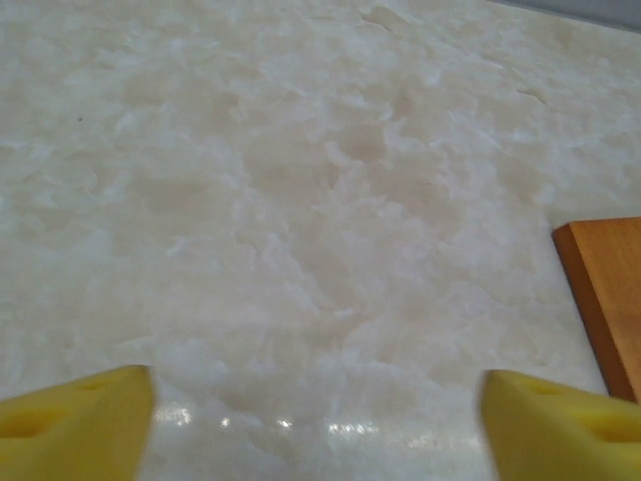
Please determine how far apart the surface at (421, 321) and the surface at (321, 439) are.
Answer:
3.9 inches
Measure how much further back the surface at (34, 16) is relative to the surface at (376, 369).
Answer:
2.3 inches
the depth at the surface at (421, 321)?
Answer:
10.4 inches
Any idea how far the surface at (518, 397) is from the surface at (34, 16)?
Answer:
16.0 inches
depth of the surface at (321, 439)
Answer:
9.0 inches
